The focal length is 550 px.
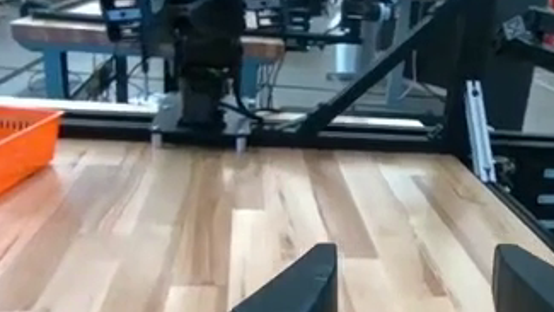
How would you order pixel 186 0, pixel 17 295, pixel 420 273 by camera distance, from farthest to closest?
pixel 186 0
pixel 420 273
pixel 17 295

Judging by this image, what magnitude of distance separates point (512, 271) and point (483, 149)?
67.5 centimetres

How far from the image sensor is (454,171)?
726 millimetres

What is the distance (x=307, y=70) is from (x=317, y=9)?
2.22 meters

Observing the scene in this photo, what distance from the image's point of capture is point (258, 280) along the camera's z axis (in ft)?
1.49

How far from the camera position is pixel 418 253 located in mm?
505

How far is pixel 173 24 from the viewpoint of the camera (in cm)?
59.1

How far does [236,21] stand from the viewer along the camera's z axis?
0.58 metres

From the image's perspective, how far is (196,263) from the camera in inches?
18.86

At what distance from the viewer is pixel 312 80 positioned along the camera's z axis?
4.40 m

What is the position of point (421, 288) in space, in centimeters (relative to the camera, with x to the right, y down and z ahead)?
(12.1, 11.1, 44.7)

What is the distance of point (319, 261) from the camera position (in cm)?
9.4

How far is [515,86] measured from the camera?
3.67 meters

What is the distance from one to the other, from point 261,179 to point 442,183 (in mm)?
227

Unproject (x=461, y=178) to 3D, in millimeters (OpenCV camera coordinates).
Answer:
(244, 29, 704)

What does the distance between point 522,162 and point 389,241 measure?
0.40 metres

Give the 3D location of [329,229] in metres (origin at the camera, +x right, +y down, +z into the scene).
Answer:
(0.053, 0.073, 0.547)

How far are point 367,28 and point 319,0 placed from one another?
1.166ft

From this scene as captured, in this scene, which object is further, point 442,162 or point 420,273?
point 442,162

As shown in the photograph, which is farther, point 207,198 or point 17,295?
point 207,198

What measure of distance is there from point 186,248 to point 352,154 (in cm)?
33.9

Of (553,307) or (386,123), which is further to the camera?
(386,123)

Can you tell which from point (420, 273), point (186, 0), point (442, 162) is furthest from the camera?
point (442, 162)
